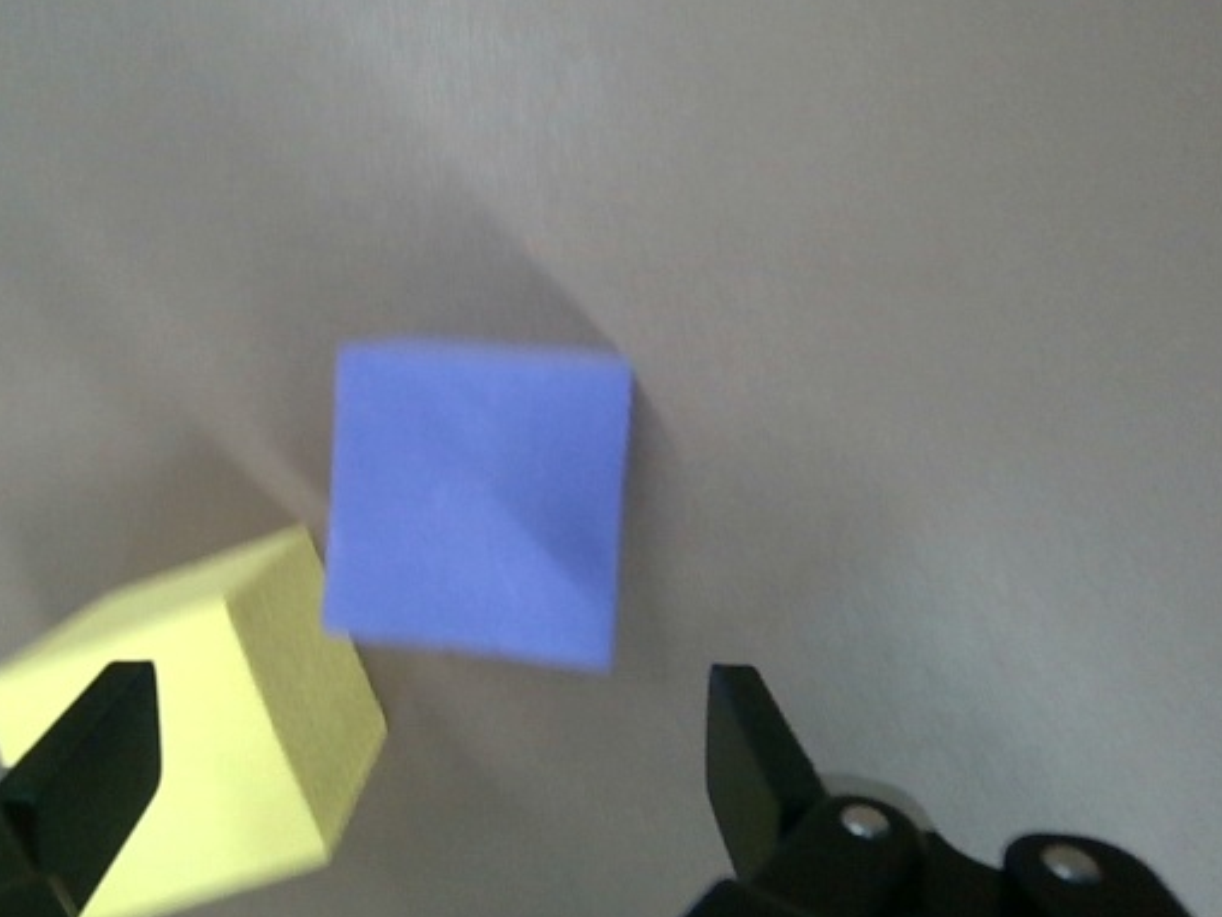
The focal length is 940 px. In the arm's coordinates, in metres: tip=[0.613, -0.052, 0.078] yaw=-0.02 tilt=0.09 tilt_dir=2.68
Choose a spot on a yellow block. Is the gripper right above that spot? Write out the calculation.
Yellow block: at (268, 703)
Spot straight below the gripper: (450, 666)
Gap right in the picture ≈ -0.039 m
Gap up in the picture ≈ -0.010 m
Picture right, in the arm's axes = (cos(yaw), sin(yaw)) = (cos(-0.02), sin(-0.02)) = (1.000, -0.020)
Picture up, in the arm's axes = (-sin(yaw), cos(yaw)) = (0.020, 1.000)
Move = gap right * picture right + gap up * picture up = -0.039 * (1.000, -0.020) + (-0.010) * (0.020, 1.000) = (-0.039, -0.009) m
New position = tip + move = (0.613, -0.052) + (-0.039, -0.009) = (0.574, -0.061) m
Distance to move = sqrt((-0.039)^2 + (-0.009)^2) = 0.040 m
Lined up (within 0.02 m)? 0.040 >= 0.02, so no
